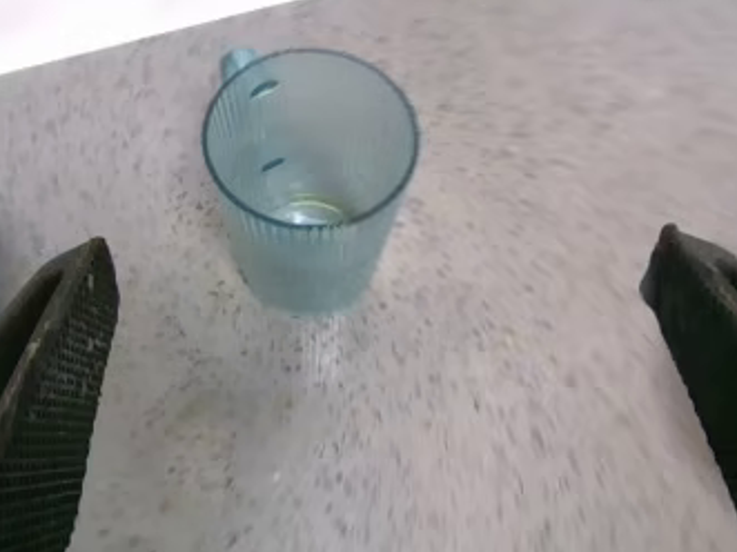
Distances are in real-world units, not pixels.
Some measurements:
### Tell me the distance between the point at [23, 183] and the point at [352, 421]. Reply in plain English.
About 224 millimeters apart.

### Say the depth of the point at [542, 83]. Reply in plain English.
Looks like 438 millimeters.

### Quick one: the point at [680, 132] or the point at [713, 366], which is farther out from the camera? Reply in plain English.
It's the point at [680, 132].

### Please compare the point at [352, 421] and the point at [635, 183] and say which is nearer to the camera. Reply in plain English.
That's the point at [352, 421].

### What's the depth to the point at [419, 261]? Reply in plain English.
Looks like 385 millimeters.

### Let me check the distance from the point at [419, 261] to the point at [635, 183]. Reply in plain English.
Around 134 millimeters, point to point.

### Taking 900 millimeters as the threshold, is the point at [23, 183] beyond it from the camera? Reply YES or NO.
NO.

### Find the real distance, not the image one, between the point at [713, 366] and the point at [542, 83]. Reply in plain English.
Best guess: 361 millimeters.

